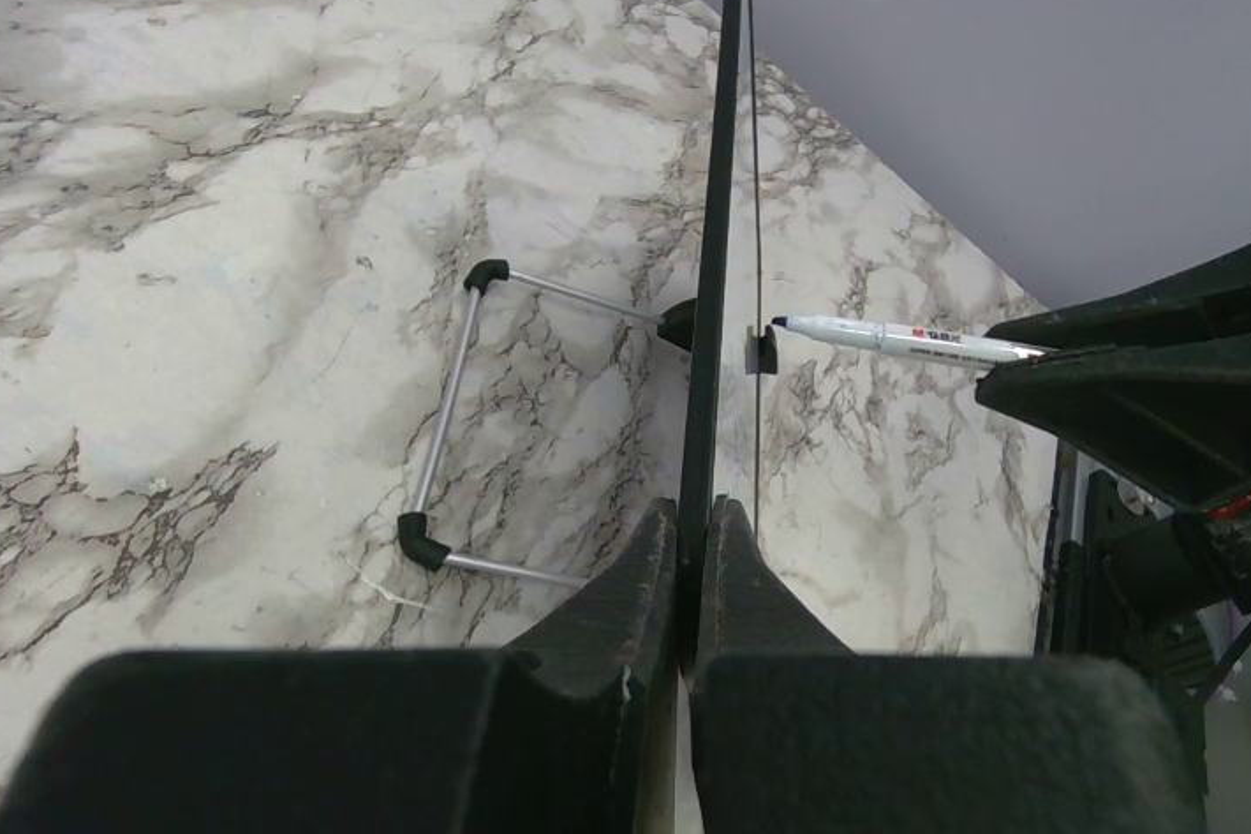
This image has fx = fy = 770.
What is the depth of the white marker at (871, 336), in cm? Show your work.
Physical size ≈ 7.6 cm
Endpoints: (772, 321), (1021, 359)
Size in pixels = √((1021 - 772)² + (359 - 321)²) = 252 px
Distance from the camera = focal length · physical size / size in pixels = 770 · 7.6 / 252 = 23.2 cm
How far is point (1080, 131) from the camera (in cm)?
65.3
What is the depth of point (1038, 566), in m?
0.505
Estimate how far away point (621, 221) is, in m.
0.456
